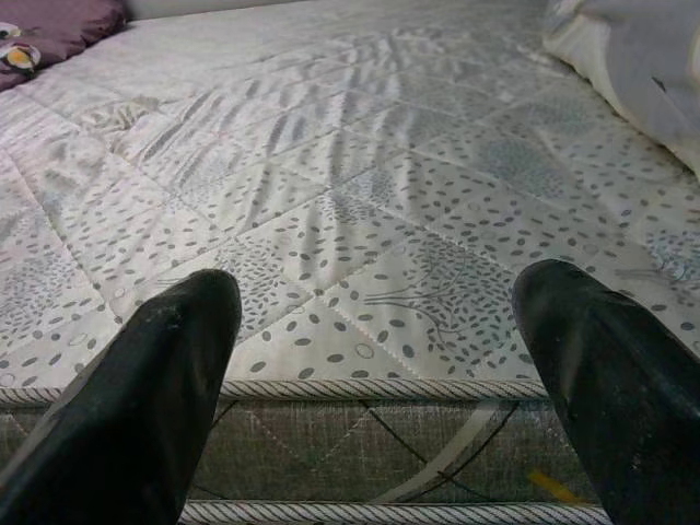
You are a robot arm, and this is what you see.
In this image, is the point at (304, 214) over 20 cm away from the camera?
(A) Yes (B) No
(A) Yes
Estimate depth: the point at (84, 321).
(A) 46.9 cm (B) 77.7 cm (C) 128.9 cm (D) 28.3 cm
(D) 28.3 cm
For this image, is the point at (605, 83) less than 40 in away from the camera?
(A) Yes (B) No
(A) Yes
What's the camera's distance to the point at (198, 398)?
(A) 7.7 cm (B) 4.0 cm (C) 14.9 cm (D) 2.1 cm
(A) 7.7 cm
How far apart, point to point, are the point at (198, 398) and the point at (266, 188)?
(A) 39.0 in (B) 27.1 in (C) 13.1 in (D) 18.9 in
(C) 13.1 in
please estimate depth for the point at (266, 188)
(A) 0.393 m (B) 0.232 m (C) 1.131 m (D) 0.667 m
(A) 0.393 m
